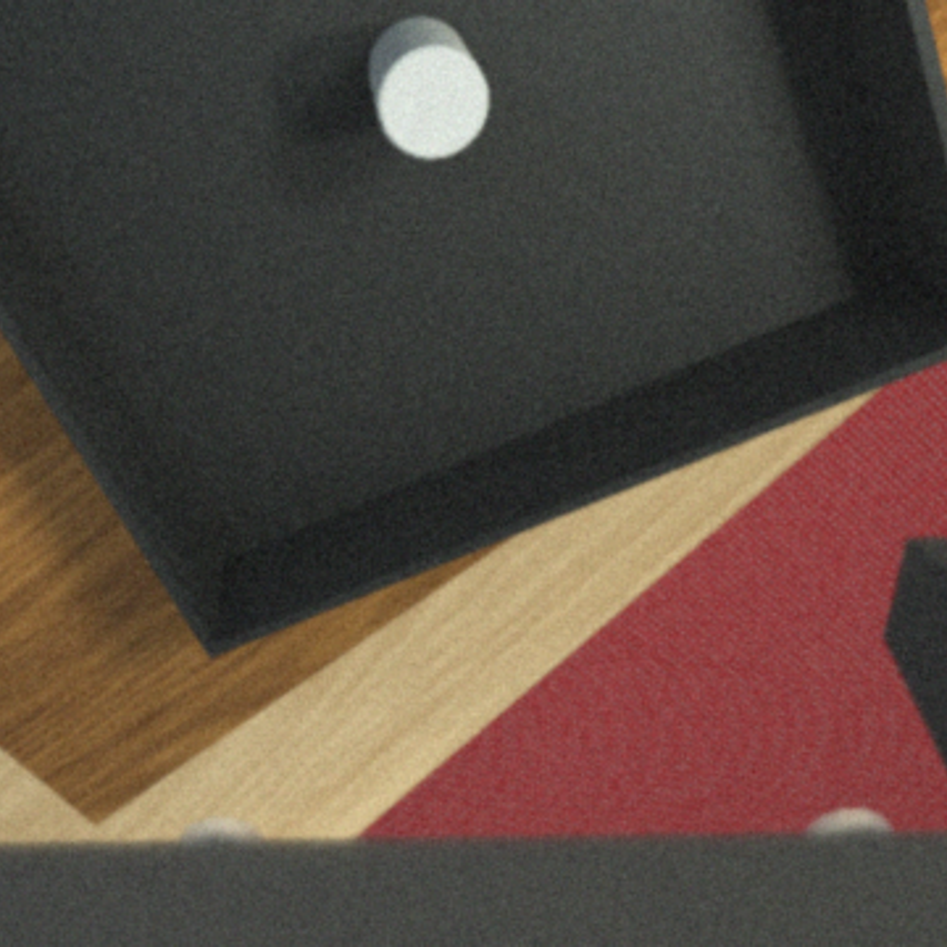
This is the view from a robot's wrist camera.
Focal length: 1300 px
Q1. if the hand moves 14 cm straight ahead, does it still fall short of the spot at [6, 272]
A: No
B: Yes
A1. B

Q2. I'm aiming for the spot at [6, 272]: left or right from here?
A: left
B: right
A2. A

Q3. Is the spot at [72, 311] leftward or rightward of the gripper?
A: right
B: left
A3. B

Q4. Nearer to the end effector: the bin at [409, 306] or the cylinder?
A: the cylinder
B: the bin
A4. A

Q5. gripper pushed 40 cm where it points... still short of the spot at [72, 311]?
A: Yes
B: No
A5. B

